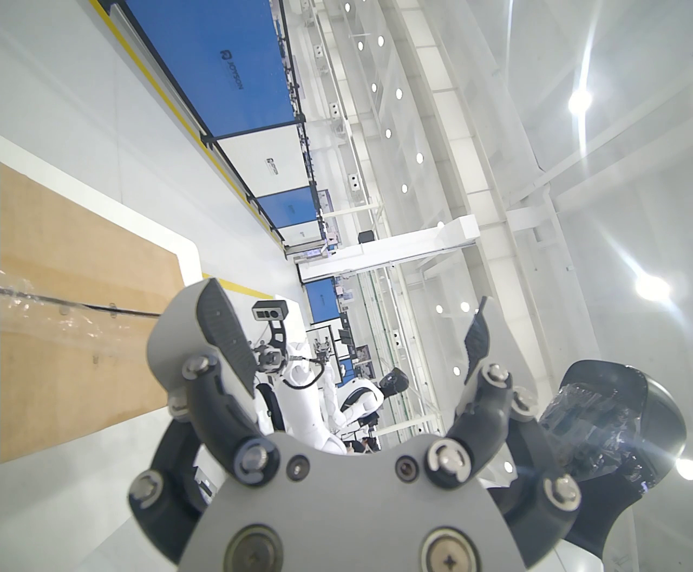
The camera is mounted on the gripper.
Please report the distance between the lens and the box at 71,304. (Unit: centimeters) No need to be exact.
around 23 cm
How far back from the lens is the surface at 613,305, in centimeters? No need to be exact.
around 405 cm
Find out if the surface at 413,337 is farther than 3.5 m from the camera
yep
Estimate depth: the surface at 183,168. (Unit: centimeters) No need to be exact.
around 219 cm
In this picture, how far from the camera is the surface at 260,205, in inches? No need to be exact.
around 172 in
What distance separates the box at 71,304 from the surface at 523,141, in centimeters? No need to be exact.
around 665 cm
